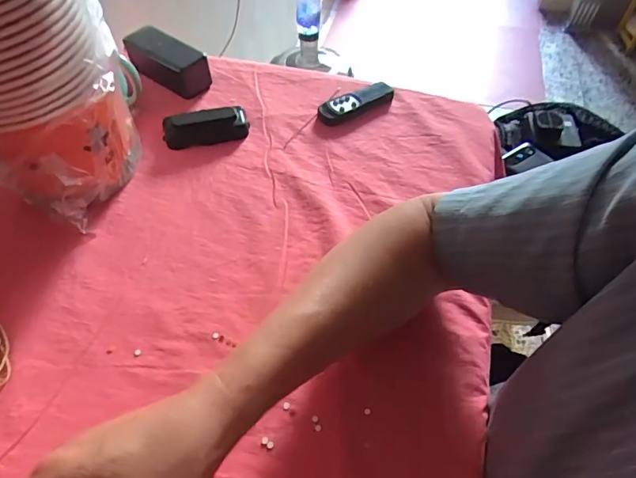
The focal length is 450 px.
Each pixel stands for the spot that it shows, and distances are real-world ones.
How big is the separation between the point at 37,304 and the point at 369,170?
15.46 inches

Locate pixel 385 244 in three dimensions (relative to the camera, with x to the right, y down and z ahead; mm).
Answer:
(55, 4, 366)

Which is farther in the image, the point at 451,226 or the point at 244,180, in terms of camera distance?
the point at 244,180

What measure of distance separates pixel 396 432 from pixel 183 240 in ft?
0.962

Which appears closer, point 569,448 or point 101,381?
point 569,448

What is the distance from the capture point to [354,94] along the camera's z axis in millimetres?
643

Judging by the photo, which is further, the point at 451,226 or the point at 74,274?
the point at 74,274

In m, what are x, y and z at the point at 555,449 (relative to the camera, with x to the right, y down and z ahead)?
(0.149, 0.132, 0.285)

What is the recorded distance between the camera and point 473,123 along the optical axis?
2.049ft

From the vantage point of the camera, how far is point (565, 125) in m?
0.746

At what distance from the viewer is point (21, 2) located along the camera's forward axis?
1.166 feet

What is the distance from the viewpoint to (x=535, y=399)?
12.06 inches

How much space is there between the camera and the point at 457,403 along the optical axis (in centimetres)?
40.0

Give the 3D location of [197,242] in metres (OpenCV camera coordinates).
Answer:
(-0.132, 0.004, 0.497)

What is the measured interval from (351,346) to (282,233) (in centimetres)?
18.2

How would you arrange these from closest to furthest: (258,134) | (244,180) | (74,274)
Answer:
(74,274) < (244,180) < (258,134)

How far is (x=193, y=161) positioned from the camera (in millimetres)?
587

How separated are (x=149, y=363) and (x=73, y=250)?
166mm

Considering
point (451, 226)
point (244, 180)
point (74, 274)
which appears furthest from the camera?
point (244, 180)

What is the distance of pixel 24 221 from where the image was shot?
0.473 metres

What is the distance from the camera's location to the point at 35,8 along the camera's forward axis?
1.199 ft

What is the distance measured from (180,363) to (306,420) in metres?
0.127

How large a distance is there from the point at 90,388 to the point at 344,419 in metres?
0.225
